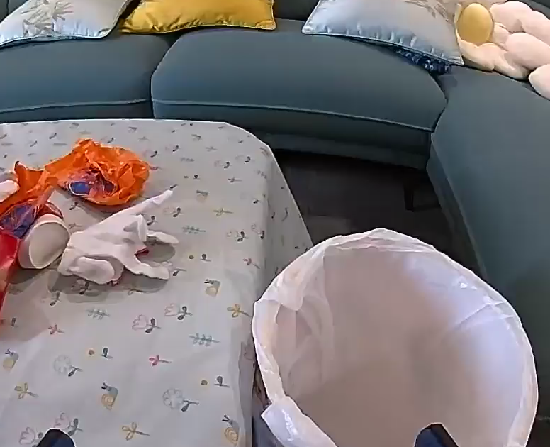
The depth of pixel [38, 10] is one hundred five centimetres.
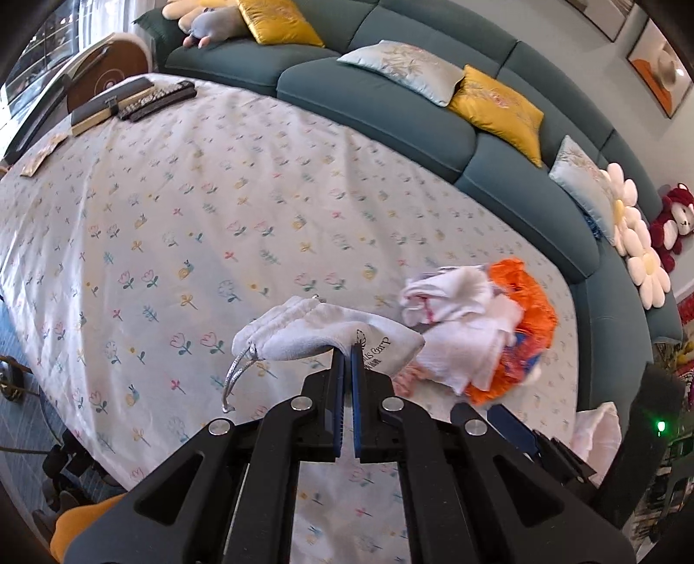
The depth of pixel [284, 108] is forty-two centimetres.
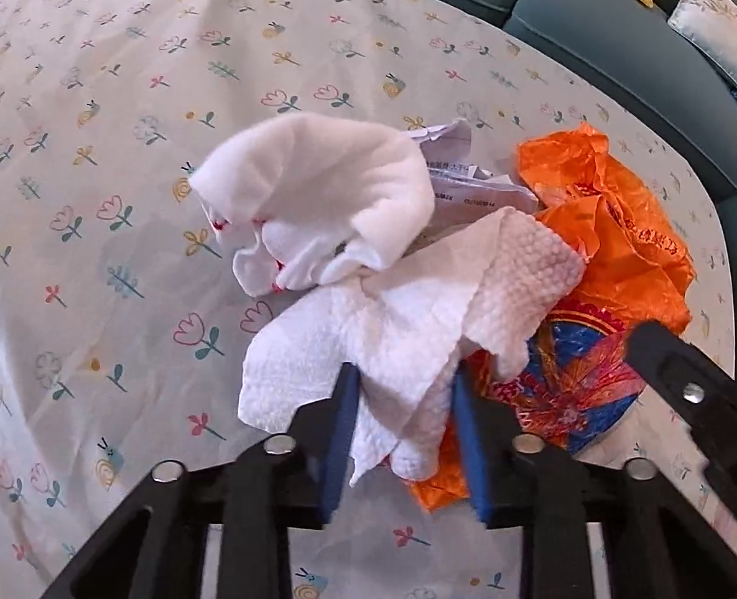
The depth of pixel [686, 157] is fifty-nine centimetres.
